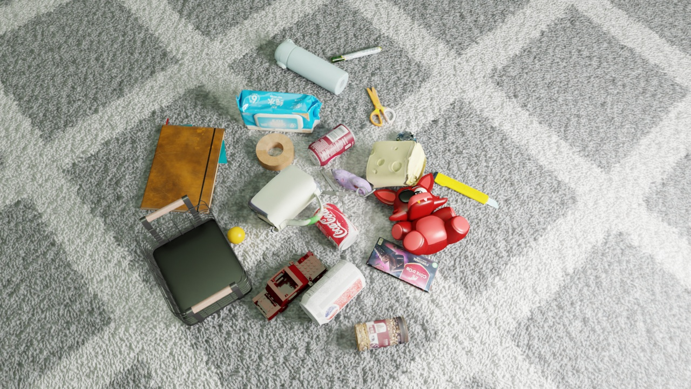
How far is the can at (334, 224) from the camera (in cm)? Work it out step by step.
Opposite edges: (322, 210), (354, 242)
Actual span parallel to the image plane ~ 10.2 cm
Apparent span = sqrt((354 - 322)**2 + (242 - 210)**2) = 45 px
Focal length ~ 500 px
Depth = focal length * actual span / apparent span = 500 * 10.2 / 45 = 113.3 cm
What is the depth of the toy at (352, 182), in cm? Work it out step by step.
Opposite edges: (331, 171), (372, 190)
Actual span parallel to the image plane ~ 10.8 cm
Apparent span = sqrt((372 - 331)**2 + (190 - 171)**2) = 45 px
Depth = focal length * actual span / apparent span = 500 * 10.8 / 45 = 120.0 cm
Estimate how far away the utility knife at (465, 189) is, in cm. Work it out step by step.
Opposite edges: (433, 175), (498, 204)
Actual span parallel to the image plane ~ 17.3 cm
Apparent span = sqrt((498 - 433)**2 + (204 - 175)**2) = 71 px
Depth = focal length * actual span / apparent span = 500 * 17.3 / 71 = 121.8 cm
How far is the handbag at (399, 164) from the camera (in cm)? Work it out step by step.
Opposite edges: (366, 164), (425, 164)
Actual span parallel to the image plane ~ 13.9 cm
Apparent span = 425 - 366 = 59 px
Depth = focal length * actual span / apparent span = 500 * 13.9 / 59 = 117.8 cm
